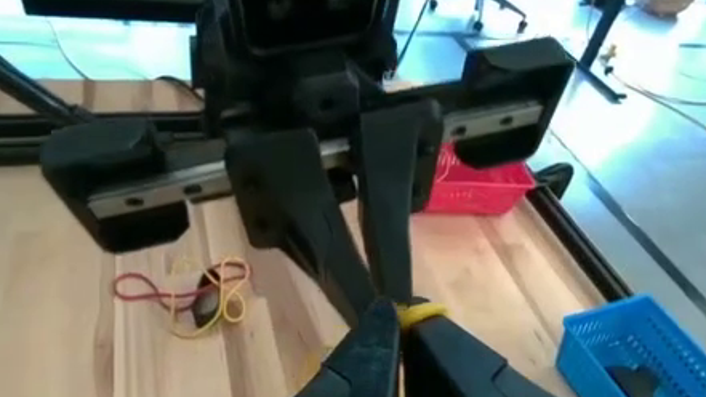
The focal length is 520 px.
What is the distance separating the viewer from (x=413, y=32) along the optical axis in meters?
3.214

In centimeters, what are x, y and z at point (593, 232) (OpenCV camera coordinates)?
(95.8, 13.9, 205.7)

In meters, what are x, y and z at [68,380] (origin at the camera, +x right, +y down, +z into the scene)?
(-0.221, 0.141, 0.393)

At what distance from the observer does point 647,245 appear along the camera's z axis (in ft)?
6.716

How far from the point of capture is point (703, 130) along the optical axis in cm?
290.7

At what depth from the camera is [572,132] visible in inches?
104.68

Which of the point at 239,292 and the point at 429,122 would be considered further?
the point at 239,292

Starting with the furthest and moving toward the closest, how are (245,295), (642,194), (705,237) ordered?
(642,194) > (705,237) > (245,295)

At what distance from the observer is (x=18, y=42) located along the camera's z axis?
223.8 centimetres

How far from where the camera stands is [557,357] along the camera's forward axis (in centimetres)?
47.5

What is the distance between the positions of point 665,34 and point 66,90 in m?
4.475

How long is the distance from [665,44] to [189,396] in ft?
14.529

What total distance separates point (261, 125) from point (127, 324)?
1.085ft

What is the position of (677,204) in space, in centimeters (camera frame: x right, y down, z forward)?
(145.9, 2.6, 231.3)

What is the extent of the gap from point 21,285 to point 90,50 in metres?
1.926

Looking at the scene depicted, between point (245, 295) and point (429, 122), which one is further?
point (245, 295)

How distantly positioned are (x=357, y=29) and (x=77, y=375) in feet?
1.187

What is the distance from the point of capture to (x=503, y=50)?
0.187 m

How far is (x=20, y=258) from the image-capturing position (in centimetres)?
47.2

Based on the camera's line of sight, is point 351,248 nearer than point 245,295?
Yes

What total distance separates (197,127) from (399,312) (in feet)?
1.963

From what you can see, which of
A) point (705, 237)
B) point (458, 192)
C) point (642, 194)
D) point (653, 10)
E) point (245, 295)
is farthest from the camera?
point (653, 10)

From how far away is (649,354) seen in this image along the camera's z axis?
485mm
